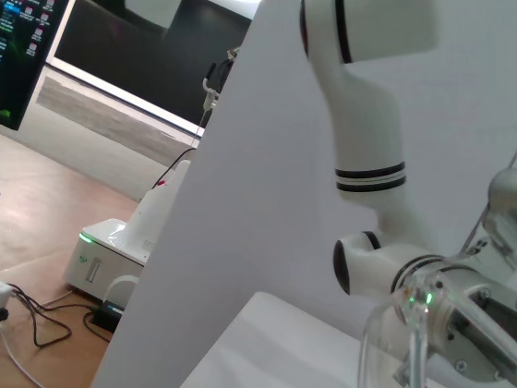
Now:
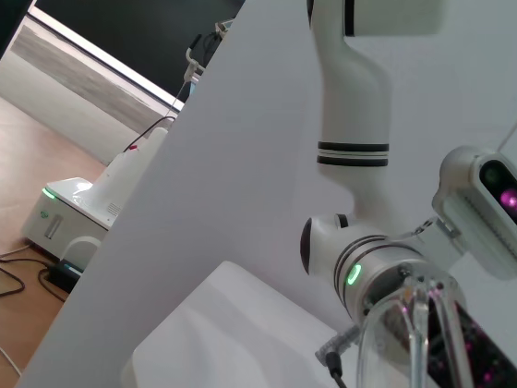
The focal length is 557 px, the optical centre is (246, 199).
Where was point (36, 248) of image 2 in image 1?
[79, 293]
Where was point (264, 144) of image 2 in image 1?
[282, 170]
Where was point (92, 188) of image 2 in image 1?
[126, 228]
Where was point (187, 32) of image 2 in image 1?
[202, 62]
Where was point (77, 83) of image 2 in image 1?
[102, 125]
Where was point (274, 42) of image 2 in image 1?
[279, 69]
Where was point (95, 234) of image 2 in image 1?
[133, 272]
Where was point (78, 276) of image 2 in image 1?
[120, 315]
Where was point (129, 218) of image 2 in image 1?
[159, 259]
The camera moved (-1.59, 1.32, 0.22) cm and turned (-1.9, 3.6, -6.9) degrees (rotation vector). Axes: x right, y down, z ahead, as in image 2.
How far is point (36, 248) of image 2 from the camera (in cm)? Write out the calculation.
Same point in image 1: (79, 293)
Lens distortion: small
With the camera's turn undone = (79, 293) rotated by (1.9, -3.6, 6.9) degrees = (32, 253)
Shift in y = 253 - 248 = 5 px, too small to triangulate
Depth by eye ≈ 182.3 cm
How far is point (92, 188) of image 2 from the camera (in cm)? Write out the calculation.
Same point in image 1: (126, 228)
Lens distortion: small
With the camera's turn undone = (126, 228) rotated by (1.9, -3.6, 6.9) degrees = (87, 193)
Shift in x = 87 - 92 = -5 px, too small to triangulate
Depth by eye ≈ 184.0 cm
